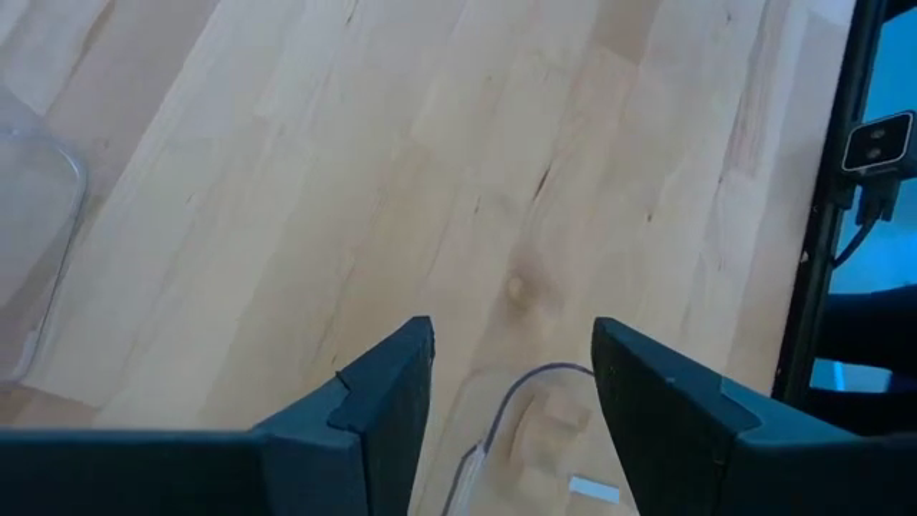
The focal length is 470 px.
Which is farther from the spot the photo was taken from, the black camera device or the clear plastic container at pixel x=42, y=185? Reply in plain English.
Farther: the black camera device
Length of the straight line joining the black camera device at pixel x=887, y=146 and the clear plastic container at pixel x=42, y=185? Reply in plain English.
I get 0.581 metres.
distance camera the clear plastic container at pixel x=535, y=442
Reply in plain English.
It's roughly 0.305 metres from the lens.
